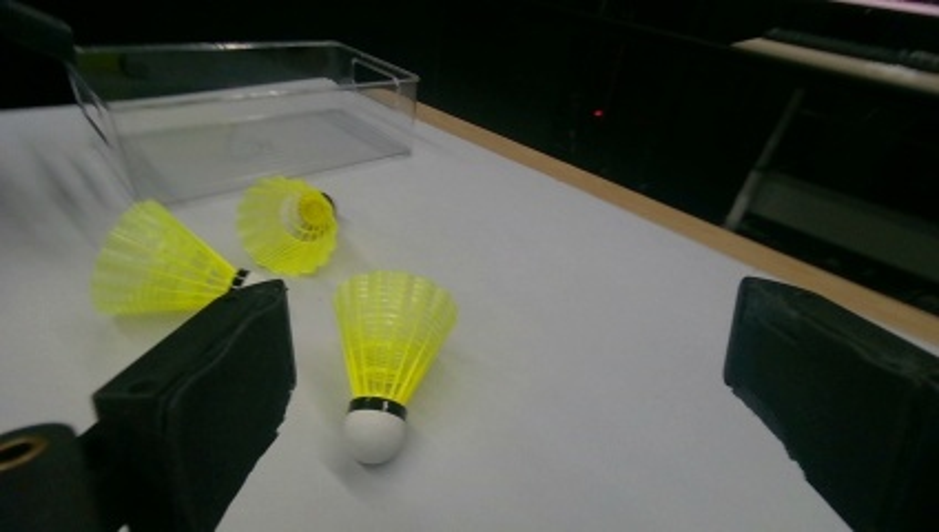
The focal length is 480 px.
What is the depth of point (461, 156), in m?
0.508
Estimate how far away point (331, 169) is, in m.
0.443
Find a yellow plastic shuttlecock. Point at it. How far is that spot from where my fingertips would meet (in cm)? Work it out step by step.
Where the fingertips would meet: at (506, 294), depth ~ 11.2 cm
Yellow plastic shuttlecock: at (395, 311), depth ~ 22.3 cm
Ahead = object depth - fingertip depth = 22.3 - 11.2 = 11.1 cm
Right of the fingertips ~ -4.3 cm
Down from the fingertips ~ 1.5 cm
Total distance = sqrt(ahead**2 + right**2 + down**2) = sqrt(11.1**2 + (-4.3)**2 + 1.5**2) = 12.0 cm
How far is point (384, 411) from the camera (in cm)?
20.3
